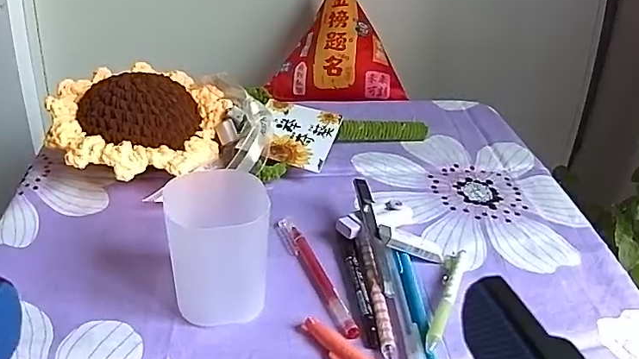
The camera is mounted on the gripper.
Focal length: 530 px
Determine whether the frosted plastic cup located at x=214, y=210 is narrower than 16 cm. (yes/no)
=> yes
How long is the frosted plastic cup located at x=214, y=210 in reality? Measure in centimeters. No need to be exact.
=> It comes to about 11 cm.
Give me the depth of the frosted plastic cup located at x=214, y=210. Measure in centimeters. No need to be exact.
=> Its depth is about 38 cm.
